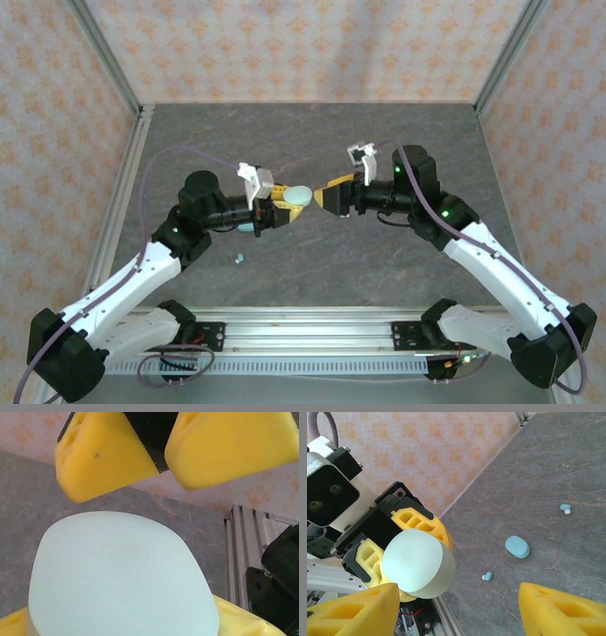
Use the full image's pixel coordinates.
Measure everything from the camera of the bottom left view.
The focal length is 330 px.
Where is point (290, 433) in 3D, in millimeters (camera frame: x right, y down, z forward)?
(39, -25, 96)

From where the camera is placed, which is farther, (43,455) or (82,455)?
(43,455)

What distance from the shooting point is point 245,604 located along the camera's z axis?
53.6 cm

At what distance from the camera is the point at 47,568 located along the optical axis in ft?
0.23

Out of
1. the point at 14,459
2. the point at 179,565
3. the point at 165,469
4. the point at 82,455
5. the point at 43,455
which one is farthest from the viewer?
the point at 43,455

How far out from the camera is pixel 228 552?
637 mm

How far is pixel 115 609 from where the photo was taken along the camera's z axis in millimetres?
63

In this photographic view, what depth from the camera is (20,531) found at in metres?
0.54

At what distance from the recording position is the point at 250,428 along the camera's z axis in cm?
9.4

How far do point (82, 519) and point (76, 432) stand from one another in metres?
0.09

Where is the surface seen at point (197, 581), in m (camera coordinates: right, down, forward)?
(0.011, 0.013, 0.077)

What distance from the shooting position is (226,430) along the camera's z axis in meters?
0.09

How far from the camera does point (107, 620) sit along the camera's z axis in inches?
2.41

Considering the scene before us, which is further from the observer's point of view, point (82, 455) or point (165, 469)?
point (165, 469)

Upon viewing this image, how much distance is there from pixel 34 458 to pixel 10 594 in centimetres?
45.5

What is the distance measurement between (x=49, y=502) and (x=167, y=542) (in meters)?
0.57

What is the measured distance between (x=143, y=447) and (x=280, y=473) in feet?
2.02

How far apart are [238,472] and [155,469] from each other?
92 mm

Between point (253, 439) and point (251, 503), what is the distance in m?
0.71

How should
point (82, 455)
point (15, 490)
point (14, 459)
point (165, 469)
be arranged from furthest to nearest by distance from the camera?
point (14, 459), point (15, 490), point (165, 469), point (82, 455)

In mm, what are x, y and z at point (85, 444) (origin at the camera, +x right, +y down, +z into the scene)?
(-30, -38, 153)

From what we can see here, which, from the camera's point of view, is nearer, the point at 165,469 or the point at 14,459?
the point at 165,469

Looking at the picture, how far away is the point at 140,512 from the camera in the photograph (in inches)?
26.34
